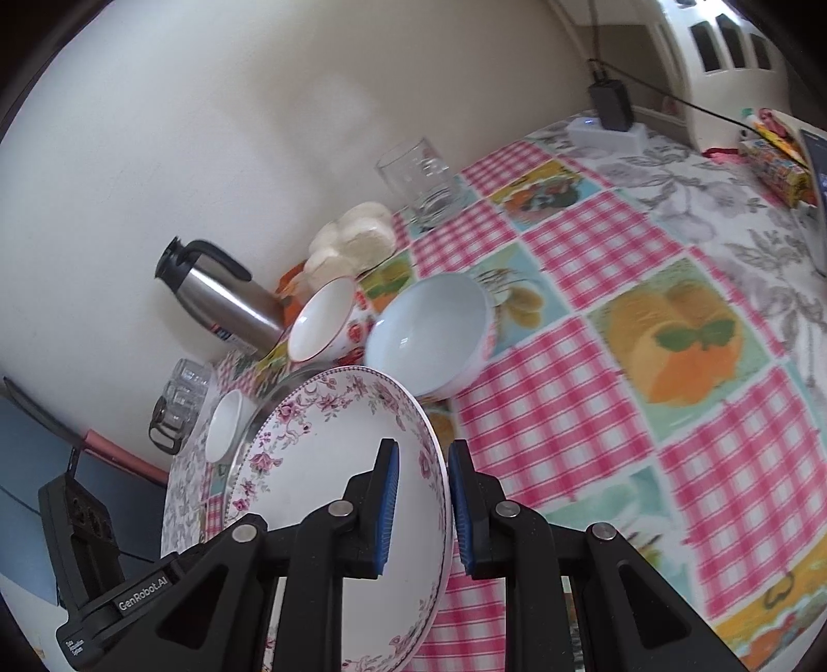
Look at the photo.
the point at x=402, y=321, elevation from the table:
39 millimetres
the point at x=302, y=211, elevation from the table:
104 millimetres
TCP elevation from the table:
105 millimetres
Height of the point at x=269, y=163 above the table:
221 millimetres
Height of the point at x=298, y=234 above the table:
74 millimetres
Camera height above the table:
212 millimetres
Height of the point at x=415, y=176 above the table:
79 millimetres
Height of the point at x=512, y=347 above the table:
0 millimetres
